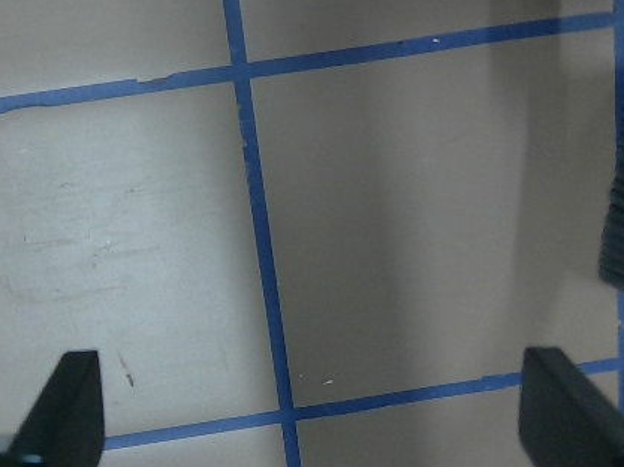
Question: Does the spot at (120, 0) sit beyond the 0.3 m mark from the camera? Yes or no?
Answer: Yes

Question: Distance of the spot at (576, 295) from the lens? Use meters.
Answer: 0.49

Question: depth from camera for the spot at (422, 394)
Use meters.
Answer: 0.50

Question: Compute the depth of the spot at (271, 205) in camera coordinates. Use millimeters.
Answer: 449

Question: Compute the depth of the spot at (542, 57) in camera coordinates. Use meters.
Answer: 0.44

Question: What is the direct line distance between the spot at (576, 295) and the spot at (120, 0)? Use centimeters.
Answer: 36

